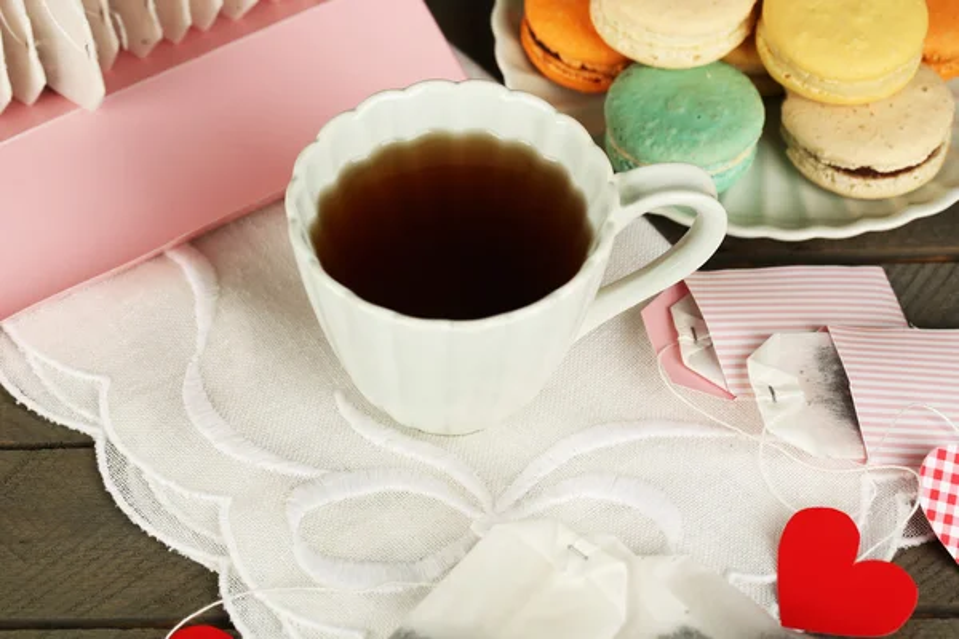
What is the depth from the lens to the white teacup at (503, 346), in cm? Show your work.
Edge pixels: (376, 408), (686, 165)
Physical size parallel to the image plane ≈ 9.7 cm
Size in pixels = √((686 - 376)² + (408 - 165)²) = 394 px
Focal length ≈ 2210 px
Distance from the camera = focal length · physical size / size in pixels = 2210 · 9.7 / 394 = 54.4 cm
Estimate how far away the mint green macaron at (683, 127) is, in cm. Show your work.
Edge pixels: (604, 125), (764, 125)
Physical size parallel to the image plane ≈ 4.5 cm
Size in pixels = 764 - 604 = 160 px
Distance from the camera = focal length · physical size / size in pixels = 2210 · 4.5 / 160 = 62.2 cm
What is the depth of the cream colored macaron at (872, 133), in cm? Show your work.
Edge pixels: (780, 130), (952, 130)
Physical size parallel to the image plane ≈ 4.8 cm
Size in pixels = 952 - 780 = 172 px
Distance from the camera = focal length · physical size / size in pixels = 2210 · 4.8 / 172 = 61.7 cm
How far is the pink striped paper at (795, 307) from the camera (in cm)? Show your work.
Edge pixels: (710, 338), (883, 269)
Physical size parallel to the image plane ≈ 5.0 cm
Size in pixels = √((883 - 710)² + (338 - 269)²) = 186 px
Distance from the camera = focal length · physical size / size in pixels = 2210 · 5.0 / 186 = 59.4 cm
